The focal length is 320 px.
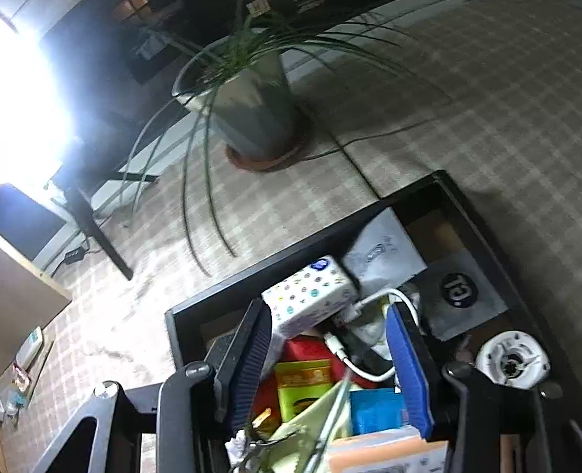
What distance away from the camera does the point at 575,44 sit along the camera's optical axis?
32.7cm

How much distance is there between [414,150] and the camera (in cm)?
36.2

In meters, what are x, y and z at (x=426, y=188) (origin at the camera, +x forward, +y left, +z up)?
(0.298, -0.134, 0.048)

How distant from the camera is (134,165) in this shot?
533 millimetres

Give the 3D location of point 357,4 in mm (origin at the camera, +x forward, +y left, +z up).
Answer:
(520, -121, 469)

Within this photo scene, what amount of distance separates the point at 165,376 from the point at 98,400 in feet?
1.10

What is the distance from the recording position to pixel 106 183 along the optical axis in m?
0.56

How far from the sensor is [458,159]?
33.5 centimetres

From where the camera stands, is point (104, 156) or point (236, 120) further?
point (104, 156)

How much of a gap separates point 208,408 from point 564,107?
1.670 feet

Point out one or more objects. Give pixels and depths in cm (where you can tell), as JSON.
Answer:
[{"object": "checked-cloth desk", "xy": [562, 149], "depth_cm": 28.3}, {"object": "thin white charging cable", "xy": [372, 378]}, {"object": "black rectangular tray", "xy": [306, 254], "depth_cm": 31.5}]

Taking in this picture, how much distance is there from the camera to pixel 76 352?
43.4 centimetres

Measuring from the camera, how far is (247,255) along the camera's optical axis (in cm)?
38.4

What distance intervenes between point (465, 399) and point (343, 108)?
43.8 centimetres

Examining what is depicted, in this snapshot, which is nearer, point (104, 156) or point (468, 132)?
point (468, 132)

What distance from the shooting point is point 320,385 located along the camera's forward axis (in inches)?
9.56

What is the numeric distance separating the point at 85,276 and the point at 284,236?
0.40m

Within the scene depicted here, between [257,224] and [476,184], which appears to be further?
[257,224]
